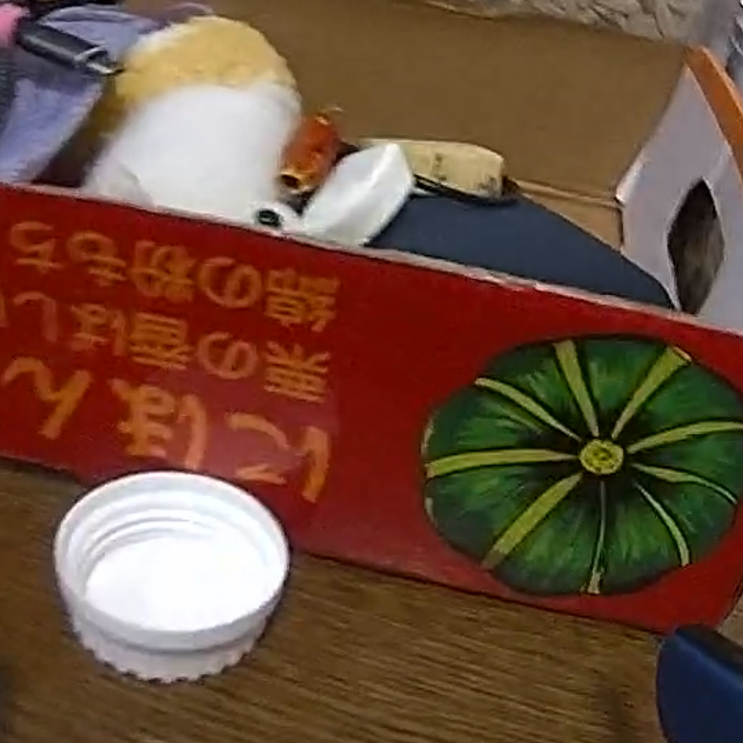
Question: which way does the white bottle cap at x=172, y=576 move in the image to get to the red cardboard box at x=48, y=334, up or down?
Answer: up

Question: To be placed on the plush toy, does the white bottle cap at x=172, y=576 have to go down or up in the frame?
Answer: up

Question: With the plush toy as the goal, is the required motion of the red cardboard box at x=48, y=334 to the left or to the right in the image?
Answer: right

